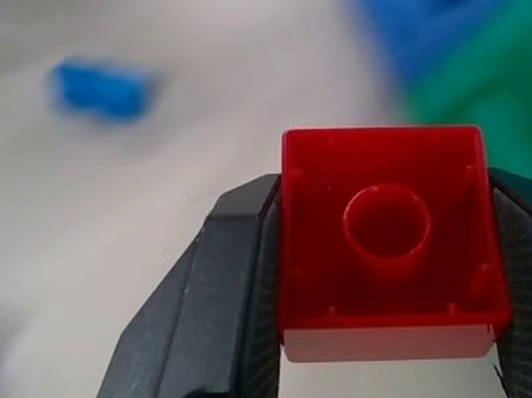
- To slide the small blue block near (116, 92) until it touches the red block near (392, 274), which way, right or left, must the small blue block near (116, 92) be pushed as seen in the image?
- right
- Adding atmospheric haze in post, where far objects fade toward gray, which of the small blue block near (116, 92) or the red block near (392, 274) would keep more of its original color?
- the red block
- For someone facing the camera, would it be right to tell them the small blue block near (116, 92) is on their right compared to the red block near (392, 274)?
- yes
- A curtain is raised over the photo from its bottom edge. Which of the red block near (392, 274) or the small blue block near (116, 92) gets covered first?
- the red block
- Would an on-camera flash light the red block near (392, 274) less strongly than the small blue block near (116, 92)?
- no
